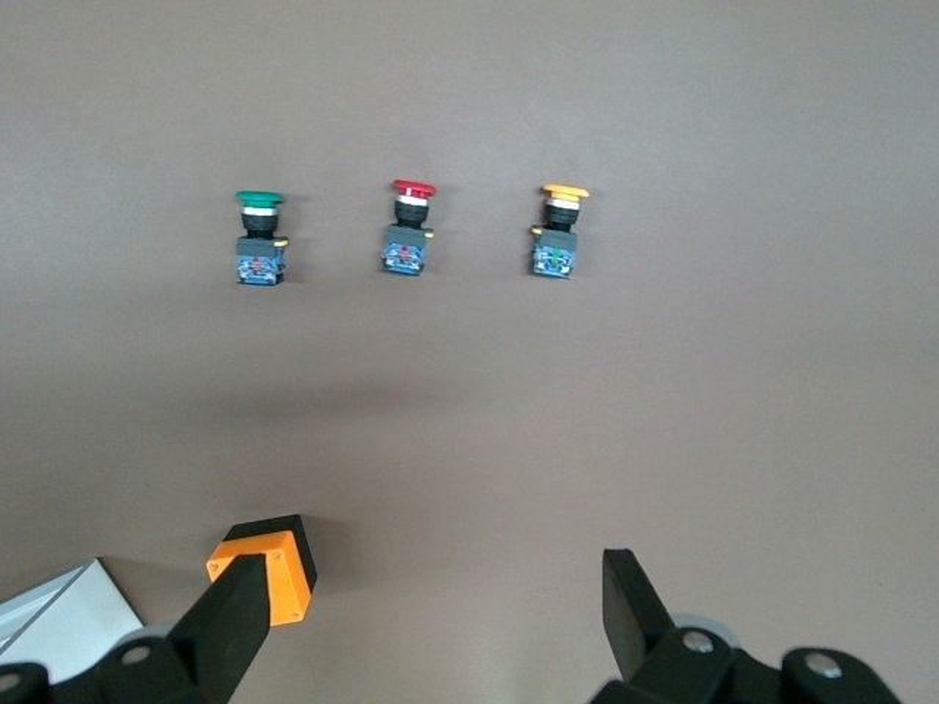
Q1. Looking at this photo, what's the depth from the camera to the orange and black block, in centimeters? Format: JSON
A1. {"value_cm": 51.5}

